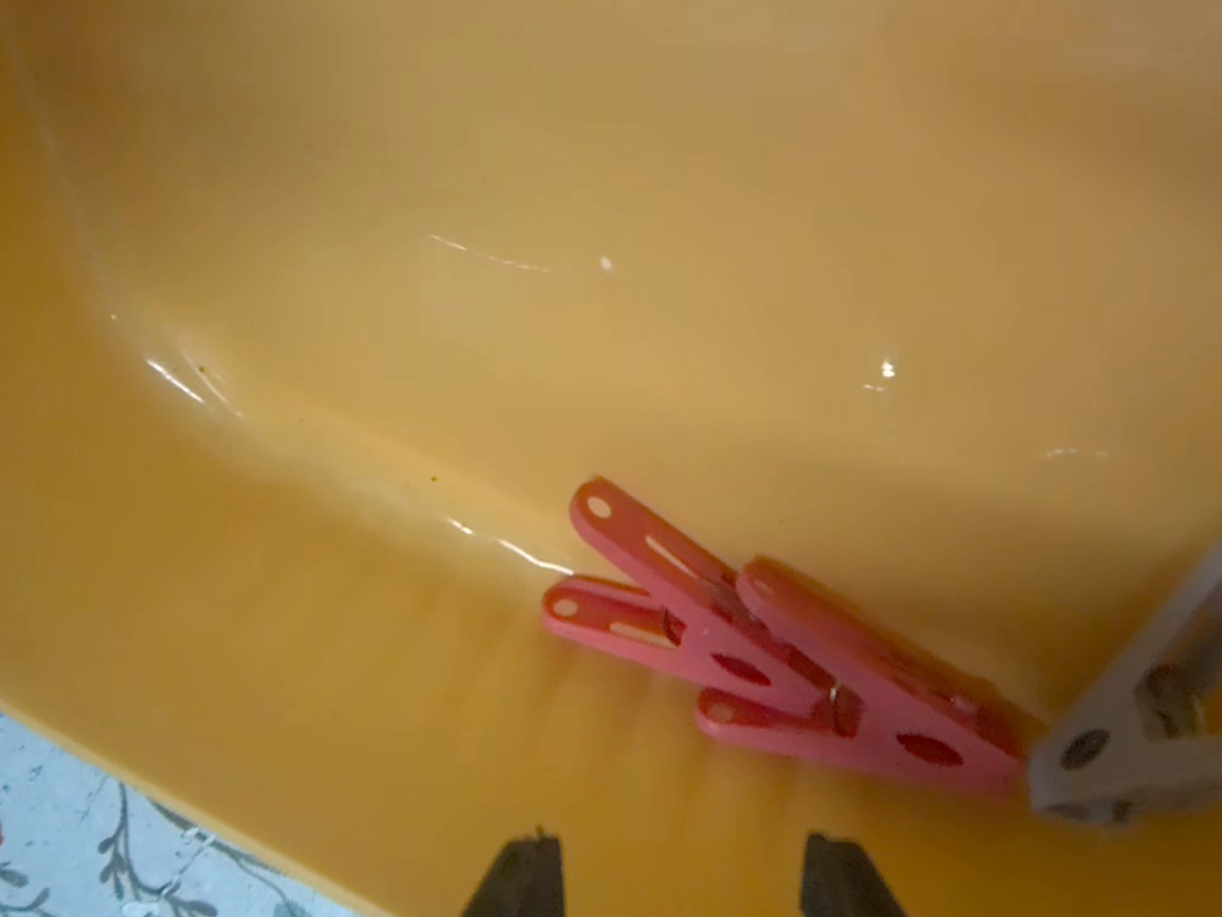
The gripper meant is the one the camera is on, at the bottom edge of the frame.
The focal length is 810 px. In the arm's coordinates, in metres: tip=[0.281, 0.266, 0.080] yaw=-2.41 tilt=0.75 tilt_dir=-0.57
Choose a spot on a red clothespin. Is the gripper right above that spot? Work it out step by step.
Red clothespin: pixel (812, 684)
Spot straight below the gripper: (751, 815)
Gap right in the picture ~ 0.012 m
Gap up in the picture ~ 0.022 m
Picture right, in the arm's axes = (cos(yaw), sin(yaw)) = (cos(-2.41), sin(-2.41)) = (-0.744, -0.668)
Picture up, in the arm's axes = (-sin(yaw), cos(yaw)) = (0.668, -0.744)
Move = gap right * picture right + gap up * picture up = 0.012 * (-0.744, -0.668) + 0.022 * (0.668, -0.744) = (0.006, -0.024) m
Goal = tip + move = (0.281, 0.266) + (0.006, -0.024) = (0.287, 0.242) m
Length of the move = sqrt(0.006**2 + (-0.024)**2) = 0.025 m
Lined up (within 0.02 m)? 0.025 >= 0.02, so no
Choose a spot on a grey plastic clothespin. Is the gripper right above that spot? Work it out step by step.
Grey plastic clothespin: pixel (1132, 755)
Spot straight below the gripper: (751, 815)
Gap right in the picture ~ 0.059 m
Gap up in the picture ~ 0.013 m
Picture right, in the arm's axes = (cos(yaw), sin(yaw)) = (cos(-2.41), sin(-2.41)) = (-0.744, -0.668)
Picture up, in the arm's axes = (-sin(yaw), cos(yaw)) = (0.668, -0.744)
Move = gap right * picture right + gap up * picture up = 0.059 * (-0.744, -0.668) + 0.013 * (0.668, -0.744) = (-0.035, -0.049) m
Goal = tip + move = (0.281, 0.266) + (-0.035, -0.049) = (0.246, 0.217) m
Length of the move = sqrt((-0.035)**2 + (-0.049)**2) = 0.060 m
Lined up (within 0.02 m)? 0.060 >= 0.02, so no
